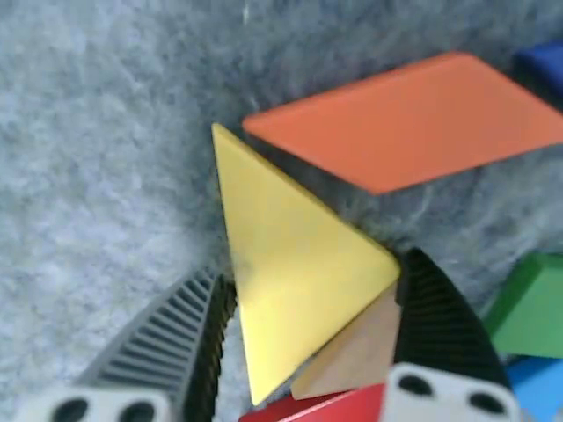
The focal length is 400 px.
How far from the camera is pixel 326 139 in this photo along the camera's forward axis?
84mm

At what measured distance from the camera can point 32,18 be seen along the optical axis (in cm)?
7.5

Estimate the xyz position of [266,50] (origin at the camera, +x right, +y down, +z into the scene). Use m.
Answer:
(-0.001, -0.030, 0.078)

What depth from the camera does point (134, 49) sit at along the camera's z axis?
78 mm

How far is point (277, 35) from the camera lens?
77mm

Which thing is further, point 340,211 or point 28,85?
point 340,211

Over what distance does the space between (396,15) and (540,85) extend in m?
0.04

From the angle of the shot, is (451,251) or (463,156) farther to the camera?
(451,251)

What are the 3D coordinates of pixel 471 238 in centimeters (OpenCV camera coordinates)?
(5.4, 0.9, 10.9)

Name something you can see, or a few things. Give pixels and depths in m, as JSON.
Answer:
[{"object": "yellow triangle", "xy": [290, 298], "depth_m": 0.110}]

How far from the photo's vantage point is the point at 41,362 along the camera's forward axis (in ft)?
0.42

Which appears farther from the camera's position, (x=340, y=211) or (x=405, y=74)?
(x=340, y=211)

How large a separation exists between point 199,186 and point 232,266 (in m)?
0.03

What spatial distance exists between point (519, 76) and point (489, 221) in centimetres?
3.8

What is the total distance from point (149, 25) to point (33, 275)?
0.07 metres

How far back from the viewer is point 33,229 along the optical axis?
99 mm

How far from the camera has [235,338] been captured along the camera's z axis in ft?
0.41

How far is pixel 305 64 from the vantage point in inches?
3.13
